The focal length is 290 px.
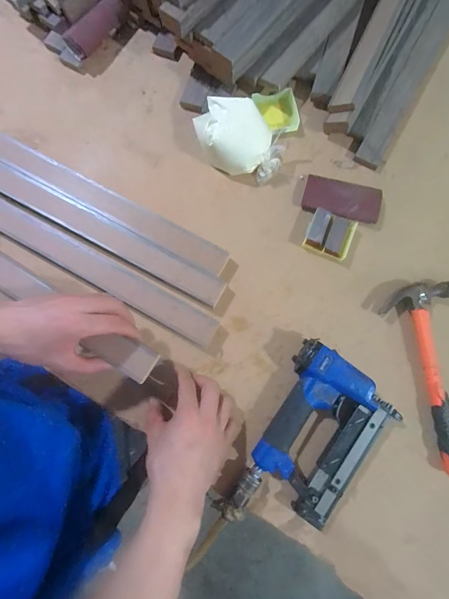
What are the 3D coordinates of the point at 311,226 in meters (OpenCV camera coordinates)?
(0.131, -0.110, 0.438)

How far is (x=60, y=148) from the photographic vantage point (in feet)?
1.561

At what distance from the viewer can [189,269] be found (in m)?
0.419

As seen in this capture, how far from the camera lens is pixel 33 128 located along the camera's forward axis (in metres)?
0.483

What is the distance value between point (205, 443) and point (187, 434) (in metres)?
0.024

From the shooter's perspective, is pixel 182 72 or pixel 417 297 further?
pixel 182 72

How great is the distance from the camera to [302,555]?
43.75 inches

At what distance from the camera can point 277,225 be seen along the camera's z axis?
450mm

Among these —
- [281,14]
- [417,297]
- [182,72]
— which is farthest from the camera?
[182,72]

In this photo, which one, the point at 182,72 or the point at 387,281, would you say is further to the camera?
the point at 182,72

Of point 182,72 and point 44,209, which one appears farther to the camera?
point 182,72

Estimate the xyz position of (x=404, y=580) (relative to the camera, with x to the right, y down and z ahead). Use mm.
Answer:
(221, 346, 358)

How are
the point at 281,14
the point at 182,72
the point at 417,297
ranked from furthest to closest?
1. the point at 182,72
2. the point at 281,14
3. the point at 417,297

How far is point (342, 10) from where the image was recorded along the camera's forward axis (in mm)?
476

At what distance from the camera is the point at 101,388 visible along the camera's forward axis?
403mm

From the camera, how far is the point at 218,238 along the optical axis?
0.444 meters

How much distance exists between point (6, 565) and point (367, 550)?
1.286 feet

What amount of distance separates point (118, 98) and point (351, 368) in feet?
1.847

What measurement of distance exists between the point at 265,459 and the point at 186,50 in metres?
0.617

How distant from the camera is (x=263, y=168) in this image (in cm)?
45.0

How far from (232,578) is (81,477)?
1.125 m

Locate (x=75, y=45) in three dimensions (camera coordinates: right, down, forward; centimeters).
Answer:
(-24.9, -42.6, 48.8)

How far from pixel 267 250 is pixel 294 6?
14.99 inches
